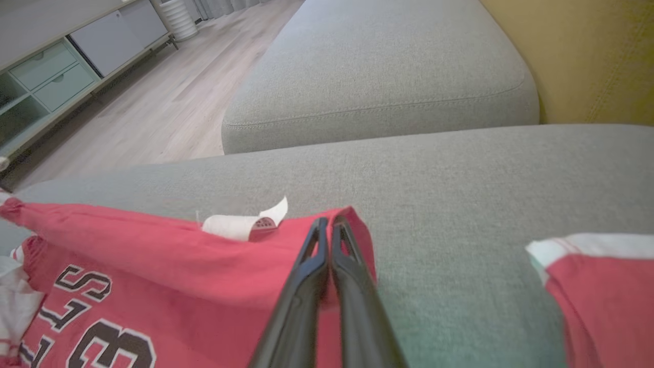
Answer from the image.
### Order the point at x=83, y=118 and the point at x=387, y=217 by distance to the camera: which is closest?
I'd say the point at x=387, y=217.

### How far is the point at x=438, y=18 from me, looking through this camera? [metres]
0.515 m.

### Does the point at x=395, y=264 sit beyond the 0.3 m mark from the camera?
no

